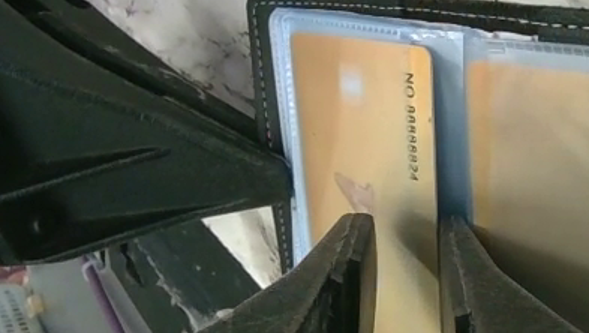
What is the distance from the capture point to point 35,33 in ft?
0.589

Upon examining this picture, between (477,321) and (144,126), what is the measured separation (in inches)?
4.96

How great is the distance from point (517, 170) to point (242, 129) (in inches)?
3.77

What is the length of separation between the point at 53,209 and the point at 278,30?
8.6cm

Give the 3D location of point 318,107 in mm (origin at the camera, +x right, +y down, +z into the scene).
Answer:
(7, -15, 170)

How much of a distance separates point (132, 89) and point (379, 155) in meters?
0.071

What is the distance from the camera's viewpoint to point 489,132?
4.93 inches

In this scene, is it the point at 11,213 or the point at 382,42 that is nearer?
the point at 382,42

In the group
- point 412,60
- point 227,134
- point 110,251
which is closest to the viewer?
point 412,60

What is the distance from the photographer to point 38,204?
0.203 meters

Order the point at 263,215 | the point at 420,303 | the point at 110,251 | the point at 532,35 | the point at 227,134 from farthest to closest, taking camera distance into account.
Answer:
1. the point at 110,251
2. the point at 263,215
3. the point at 227,134
4. the point at 420,303
5. the point at 532,35

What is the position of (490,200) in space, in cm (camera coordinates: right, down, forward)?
(4.0, 0.7, 13.0)

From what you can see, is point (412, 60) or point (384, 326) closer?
point (412, 60)

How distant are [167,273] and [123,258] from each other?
80 millimetres

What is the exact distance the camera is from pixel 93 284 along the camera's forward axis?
51.8 cm

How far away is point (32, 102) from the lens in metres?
0.187

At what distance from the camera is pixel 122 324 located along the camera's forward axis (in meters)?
0.490

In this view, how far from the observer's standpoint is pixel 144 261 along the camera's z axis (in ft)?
1.286

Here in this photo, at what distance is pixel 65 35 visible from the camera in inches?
7.48

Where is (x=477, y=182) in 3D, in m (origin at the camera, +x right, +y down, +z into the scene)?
(0.038, 0.003, 0.132)

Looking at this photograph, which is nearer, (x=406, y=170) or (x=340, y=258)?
(x=340, y=258)

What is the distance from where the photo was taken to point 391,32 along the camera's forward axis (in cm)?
14.0

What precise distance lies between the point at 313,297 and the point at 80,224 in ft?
0.422
